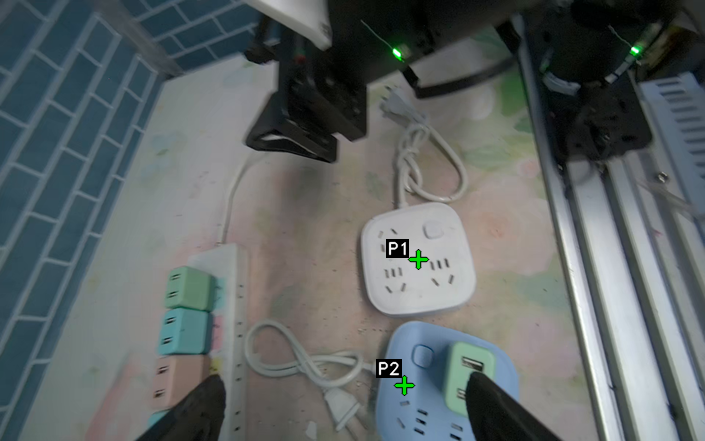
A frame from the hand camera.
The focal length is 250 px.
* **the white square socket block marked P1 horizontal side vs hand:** right
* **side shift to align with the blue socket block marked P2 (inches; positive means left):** -2.1
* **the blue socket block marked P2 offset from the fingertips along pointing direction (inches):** 2.8
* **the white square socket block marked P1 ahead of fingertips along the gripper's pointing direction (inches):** 5.5
